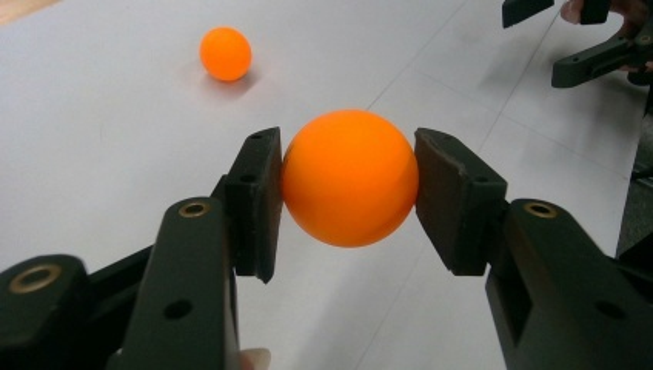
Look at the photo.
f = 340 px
depth from camera for the orange ball at pixel x=225, y=51
(in cm) Format: JSON -> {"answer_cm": 25.2}
I'm curious how wide the orange ball at pixel x=225, y=51 is. (in cm) Format: JSON -> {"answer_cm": 3.8}
